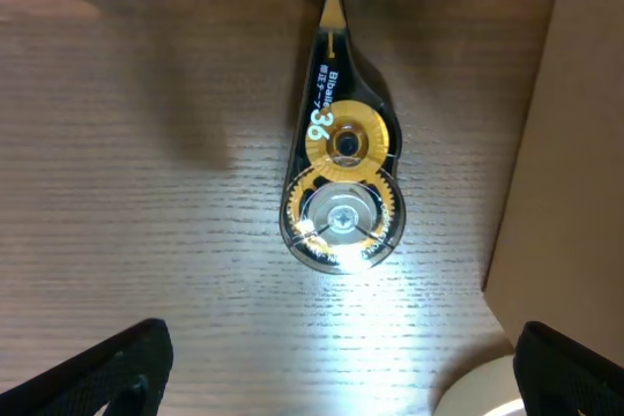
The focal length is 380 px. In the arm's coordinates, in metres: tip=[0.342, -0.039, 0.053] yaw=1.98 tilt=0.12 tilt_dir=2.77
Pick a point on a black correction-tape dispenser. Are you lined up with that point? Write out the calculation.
Black correction-tape dispenser: pixel (341, 191)
Where the gripper would land: (326, 247)
Error right in the image ≈ 0.005 m
Error up in the image ≈ 0.023 m
Image right, in the arm's axes = (cos(yaw), sin(yaw)) = (cos(1.98), sin(1.98)) = (-0.398, 0.917)
Image up, in the arm's axes = (-sin(yaw), cos(yaw)) = (-0.917, -0.398)
Move = error right * image right + error up * image up = 0.005 * (-0.398, 0.917) + 0.023 * (-0.917, -0.398) = (-0.023, -0.005) m
New position = tip + move = (0.342, -0.039) + (-0.023, -0.005) = (0.319, -0.044) m
Length of the move = sqrt((-0.023)^2 + (-0.005)^2) = 0.024 m
Lined up (within 0.02 m)? 0.024 >= 0.02, so no
